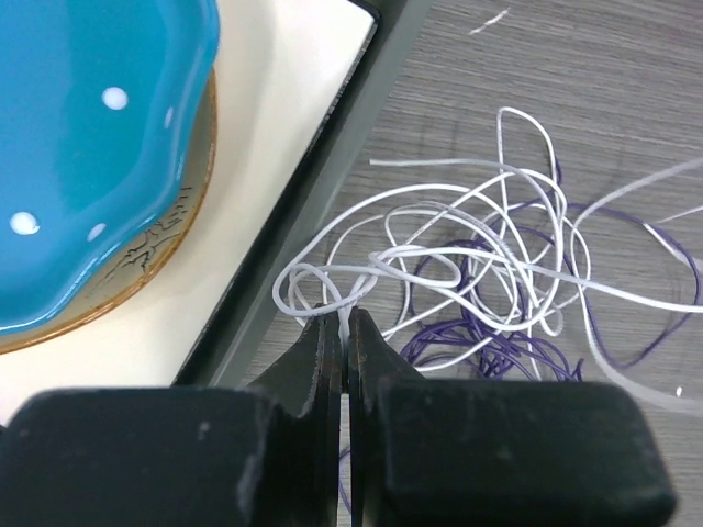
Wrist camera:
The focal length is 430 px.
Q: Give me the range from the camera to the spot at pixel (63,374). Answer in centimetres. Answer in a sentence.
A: The camera is 16.1 centimetres from the spot at pixel (63,374).
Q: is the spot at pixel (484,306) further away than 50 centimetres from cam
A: No
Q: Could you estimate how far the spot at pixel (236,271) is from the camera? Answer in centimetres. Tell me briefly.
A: Approximately 16.9 centimetres.
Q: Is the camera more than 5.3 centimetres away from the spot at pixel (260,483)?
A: No
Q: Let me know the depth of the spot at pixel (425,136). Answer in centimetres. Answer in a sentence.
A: I'd estimate 21.4 centimetres.
